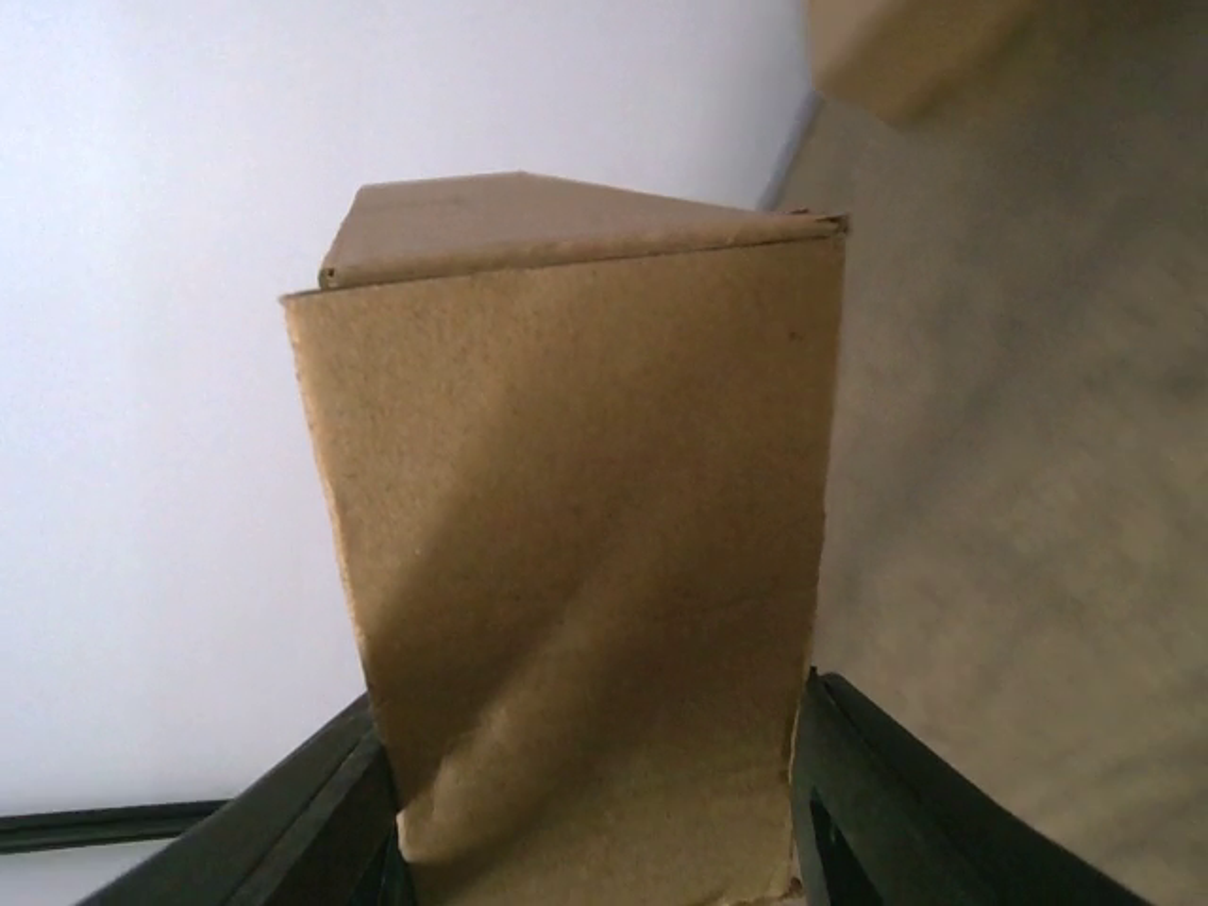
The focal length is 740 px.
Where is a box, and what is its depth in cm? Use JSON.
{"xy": [569, 382], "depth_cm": 6.6}
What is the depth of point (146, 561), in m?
0.60
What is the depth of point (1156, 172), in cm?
27.8
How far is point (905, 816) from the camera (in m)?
0.06
